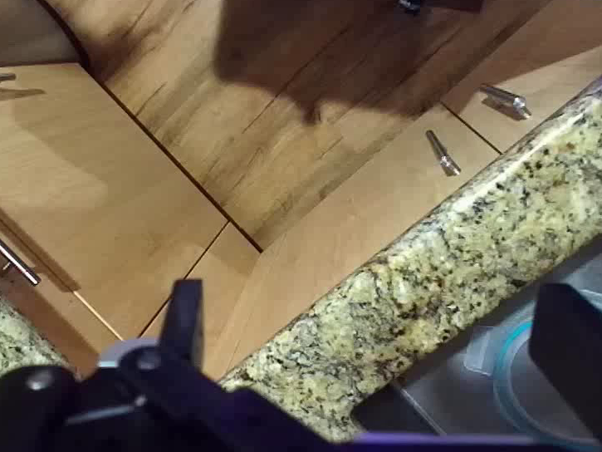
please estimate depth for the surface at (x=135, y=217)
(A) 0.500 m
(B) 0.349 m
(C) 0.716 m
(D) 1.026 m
D
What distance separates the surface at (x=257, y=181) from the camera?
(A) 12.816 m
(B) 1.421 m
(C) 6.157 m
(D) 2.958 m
B
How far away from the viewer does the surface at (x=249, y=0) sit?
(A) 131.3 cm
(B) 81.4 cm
A
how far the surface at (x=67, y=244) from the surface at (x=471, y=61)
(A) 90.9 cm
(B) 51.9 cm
A
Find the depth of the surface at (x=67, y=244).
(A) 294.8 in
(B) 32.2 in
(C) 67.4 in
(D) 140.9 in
B
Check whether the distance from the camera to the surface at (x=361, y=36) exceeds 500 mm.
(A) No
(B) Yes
B
